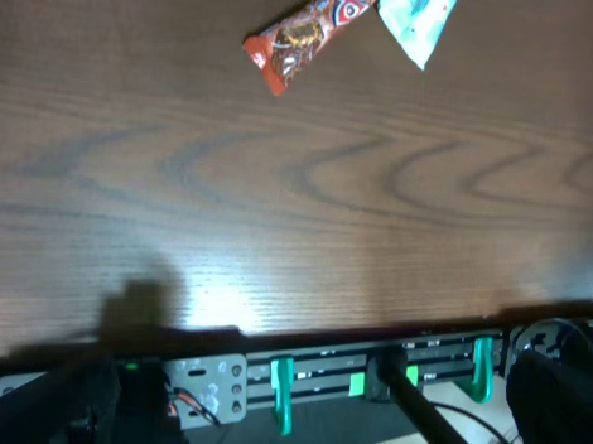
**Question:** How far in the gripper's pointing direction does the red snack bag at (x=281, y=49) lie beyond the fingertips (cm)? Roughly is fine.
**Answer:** 31 cm.

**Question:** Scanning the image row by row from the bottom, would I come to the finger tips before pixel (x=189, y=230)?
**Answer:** Yes.

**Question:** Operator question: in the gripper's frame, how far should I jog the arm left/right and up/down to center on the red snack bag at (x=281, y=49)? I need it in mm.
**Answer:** Left: 26 mm, then up: 55 mm.

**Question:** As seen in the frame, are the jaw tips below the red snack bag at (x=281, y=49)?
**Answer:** Yes.

